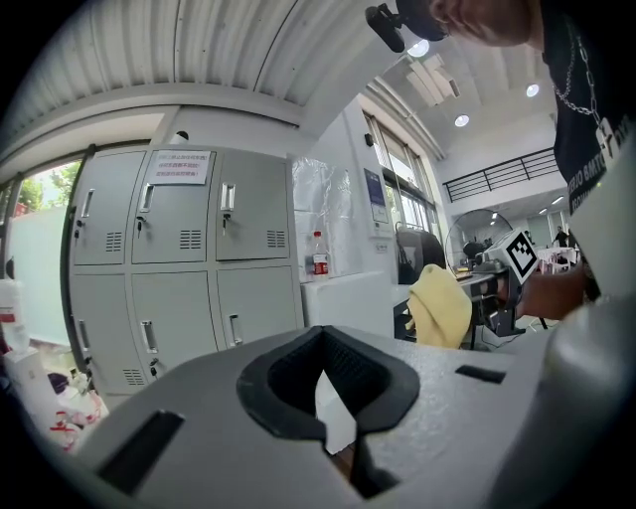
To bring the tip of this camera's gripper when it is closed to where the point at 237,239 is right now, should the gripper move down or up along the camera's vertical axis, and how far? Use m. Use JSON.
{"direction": "up", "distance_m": 0.102}

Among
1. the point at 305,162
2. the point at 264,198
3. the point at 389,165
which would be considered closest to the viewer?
the point at 264,198

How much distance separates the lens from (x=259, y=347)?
74 mm

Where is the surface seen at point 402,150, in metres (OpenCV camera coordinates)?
(2.566, -3.157, 3.738)

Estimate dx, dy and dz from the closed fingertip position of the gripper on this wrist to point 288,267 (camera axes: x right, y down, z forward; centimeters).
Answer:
(-12.5, 0.3, 45.7)

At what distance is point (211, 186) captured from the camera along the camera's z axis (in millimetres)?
442

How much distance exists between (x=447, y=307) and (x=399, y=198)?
121.90 inches

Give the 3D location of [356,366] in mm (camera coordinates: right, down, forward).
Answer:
(19, 60, 67)

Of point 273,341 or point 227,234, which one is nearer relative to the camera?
point 273,341

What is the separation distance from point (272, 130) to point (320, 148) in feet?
1.637

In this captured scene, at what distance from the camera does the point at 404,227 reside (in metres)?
1.792

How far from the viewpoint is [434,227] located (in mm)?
3813

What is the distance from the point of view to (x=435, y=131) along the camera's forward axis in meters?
3.448

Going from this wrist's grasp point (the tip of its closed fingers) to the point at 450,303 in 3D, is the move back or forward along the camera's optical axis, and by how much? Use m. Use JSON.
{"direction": "forward", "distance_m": 0.047}

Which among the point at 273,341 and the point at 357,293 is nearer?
the point at 273,341

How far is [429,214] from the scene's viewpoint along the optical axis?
3690 mm

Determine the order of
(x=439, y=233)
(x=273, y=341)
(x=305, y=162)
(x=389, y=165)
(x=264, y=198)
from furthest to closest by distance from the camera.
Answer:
(x=439, y=233) → (x=389, y=165) → (x=305, y=162) → (x=264, y=198) → (x=273, y=341)

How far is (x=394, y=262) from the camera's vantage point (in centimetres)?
176.5

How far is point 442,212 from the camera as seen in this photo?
3.959 meters

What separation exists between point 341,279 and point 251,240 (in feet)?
1.360

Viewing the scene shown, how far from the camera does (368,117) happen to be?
9.251 feet

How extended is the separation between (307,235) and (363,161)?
5.206 ft

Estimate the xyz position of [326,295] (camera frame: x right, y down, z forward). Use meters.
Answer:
(0.028, 0.165, 0.568)

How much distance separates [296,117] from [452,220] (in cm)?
585.2

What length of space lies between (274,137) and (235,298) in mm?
1318

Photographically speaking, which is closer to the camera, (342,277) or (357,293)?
(357,293)

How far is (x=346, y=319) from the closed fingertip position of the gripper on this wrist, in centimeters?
55.9
